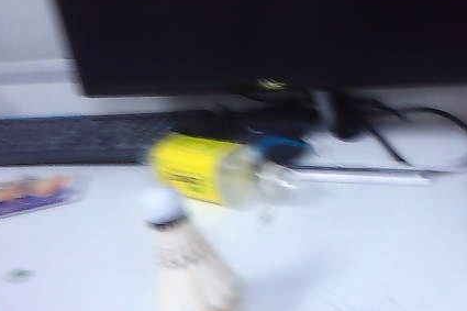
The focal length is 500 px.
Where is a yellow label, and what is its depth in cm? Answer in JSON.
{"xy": [185, 160], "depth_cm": 50.6}
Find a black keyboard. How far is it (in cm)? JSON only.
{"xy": [112, 139], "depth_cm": 65.0}
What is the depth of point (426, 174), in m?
0.503
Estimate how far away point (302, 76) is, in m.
0.544
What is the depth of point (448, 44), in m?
0.483
